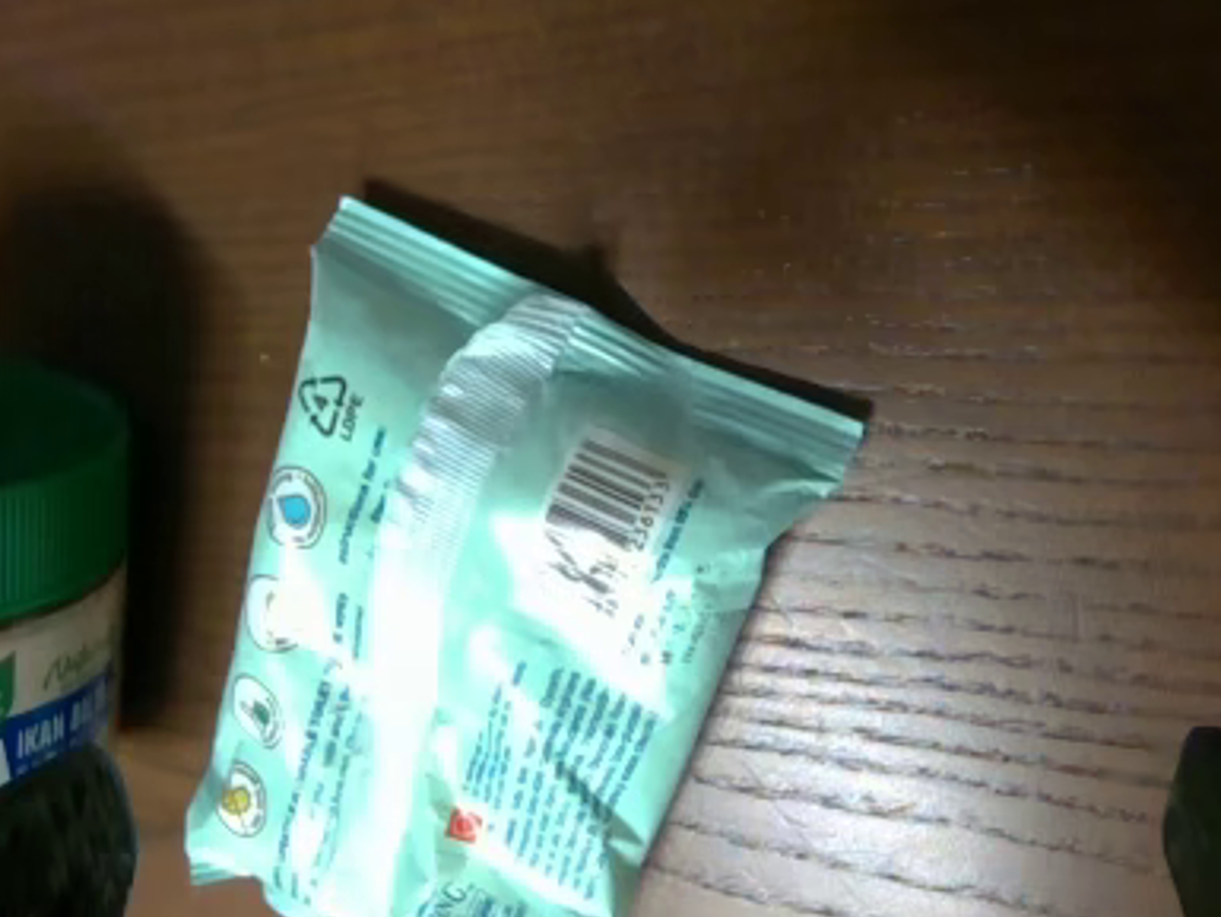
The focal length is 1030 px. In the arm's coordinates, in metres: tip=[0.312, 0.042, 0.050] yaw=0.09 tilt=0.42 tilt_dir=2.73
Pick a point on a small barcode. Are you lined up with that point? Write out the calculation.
Small barcode: at (610, 502)
Where the gripper would land: (790, 600)
Offset right in the image ≈ -0.022 m
Offset up in the image ≈ 0.017 m
Image right, in the arm's axes = (cos(yaw), sin(yaw)) = (cos(0.09), sin(0.09)) = (0.996, 0.090)
Image up, in the arm's axes = (-sin(yaw), cos(yaw)) = (-0.090, 0.996)
Move = offset right × image right + offset up × image up = -0.022 × (0.996, 0.090) + 0.017 × (-0.090, 0.996) = (-0.023, 0.015) m
Goal = tip + move = (0.312, 0.042) + (-0.023, 0.015) = (0.289, 0.057) m
Distance to move = √((-0.023)² + 0.015²) = 0.027 m
Lined up (within 0.02 m)? 0.027 ≥ 0.02, so no
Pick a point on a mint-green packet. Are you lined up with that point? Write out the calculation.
Mint-green packet: at (537, 490)
Where the gripper would land: (790, 600)
Offset right in the image ≈ -0.032 m
Offset up in the image ≈ 0.018 m
Image right, in the arm's axes = (cos(yaw), sin(yaw)) = (cos(0.09), sin(0.09)) = (0.996, 0.090)
Image up, in the arm's axes = (-sin(yaw), cos(yaw)) = (-0.090, 0.996)
Move = offset right × image right + offset up × image up = -0.032 × (0.996, 0.090) + 0.018 × (-0.090, 0.996) = (-0.033, 0.015) m
Goal = tip + move = (0.312, 0.042) + (-0.033, 0.015) = (0.279, 0.057) m
Distance to move = √((-0.033)² + 0.015²) = 0.036 m
Lined up (within 0.02 m)? 0.036 ≥ 0.02, so no
